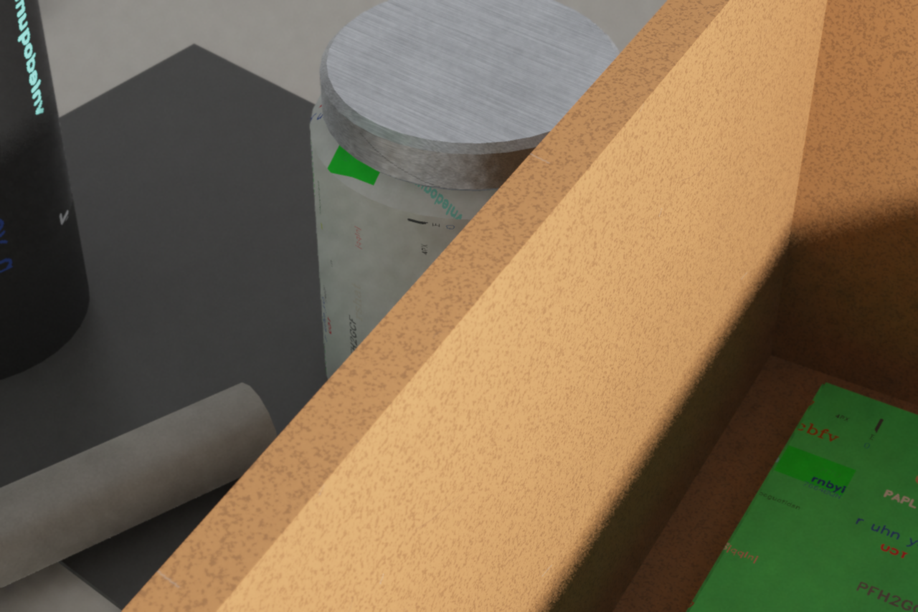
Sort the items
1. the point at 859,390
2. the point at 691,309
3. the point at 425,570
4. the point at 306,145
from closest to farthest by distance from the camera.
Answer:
the point at 425,570
the point at 691,309
the point at 859,390
the point at 306,145

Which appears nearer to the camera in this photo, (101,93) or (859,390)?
(859,390)

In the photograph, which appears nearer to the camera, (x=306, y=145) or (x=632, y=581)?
(x=632, y=581)

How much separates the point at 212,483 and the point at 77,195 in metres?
0.163

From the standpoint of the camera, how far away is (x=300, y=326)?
1.824 ft

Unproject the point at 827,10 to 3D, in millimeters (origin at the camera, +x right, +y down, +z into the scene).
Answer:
(98, -78, 461)

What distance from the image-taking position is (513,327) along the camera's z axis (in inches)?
12.71

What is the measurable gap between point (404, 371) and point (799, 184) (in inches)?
9.45

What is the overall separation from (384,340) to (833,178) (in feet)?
0.767

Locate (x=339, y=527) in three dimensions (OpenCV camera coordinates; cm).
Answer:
(-1.9, 3.6, 28.0)

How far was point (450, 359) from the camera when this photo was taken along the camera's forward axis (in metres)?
0.300

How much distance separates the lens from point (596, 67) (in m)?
0.465

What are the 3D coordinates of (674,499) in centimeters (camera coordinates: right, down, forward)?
(6.0, 5.4, 48.6)

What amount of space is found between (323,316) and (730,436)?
0.126 meters

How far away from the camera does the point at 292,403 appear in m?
0.529

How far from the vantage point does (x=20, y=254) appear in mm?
515

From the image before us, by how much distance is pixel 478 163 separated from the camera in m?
0.440

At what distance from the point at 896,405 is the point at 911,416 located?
0.069 ft

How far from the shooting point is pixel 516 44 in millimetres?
473

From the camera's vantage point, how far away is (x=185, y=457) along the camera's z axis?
0.481 metres

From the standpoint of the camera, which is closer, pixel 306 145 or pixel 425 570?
pixel 425 570

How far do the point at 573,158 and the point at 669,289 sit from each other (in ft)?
0.280

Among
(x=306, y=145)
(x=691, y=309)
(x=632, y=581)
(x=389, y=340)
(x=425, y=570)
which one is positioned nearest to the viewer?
(x=389, y=340)
